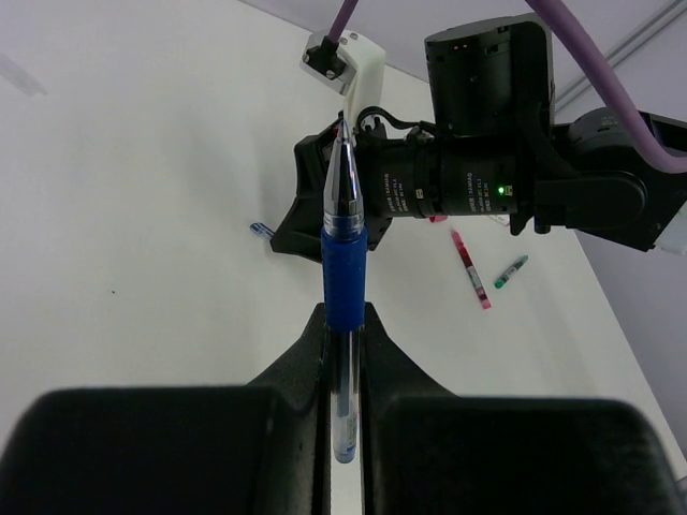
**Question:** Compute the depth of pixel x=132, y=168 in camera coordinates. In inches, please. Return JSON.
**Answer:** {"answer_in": 14.2}

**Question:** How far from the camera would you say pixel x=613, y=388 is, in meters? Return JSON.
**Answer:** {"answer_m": 0.624}

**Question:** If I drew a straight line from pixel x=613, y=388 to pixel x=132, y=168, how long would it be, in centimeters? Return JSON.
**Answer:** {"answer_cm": 69.5}

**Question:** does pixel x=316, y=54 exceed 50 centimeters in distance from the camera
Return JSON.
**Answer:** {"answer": false}

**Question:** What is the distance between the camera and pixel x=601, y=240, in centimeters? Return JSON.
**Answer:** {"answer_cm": 82.7}

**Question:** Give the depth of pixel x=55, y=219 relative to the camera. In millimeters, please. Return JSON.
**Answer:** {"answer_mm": 307}

